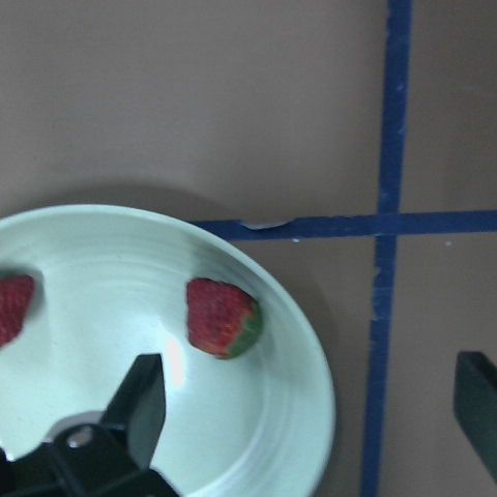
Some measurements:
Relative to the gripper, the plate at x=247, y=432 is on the left.
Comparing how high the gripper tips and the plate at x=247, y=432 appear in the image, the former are higher.
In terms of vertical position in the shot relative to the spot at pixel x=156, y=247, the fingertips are further down.
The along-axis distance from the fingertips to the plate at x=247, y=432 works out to 6 cm.
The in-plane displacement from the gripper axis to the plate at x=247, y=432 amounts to 3 cm to the left and 7 cm down.
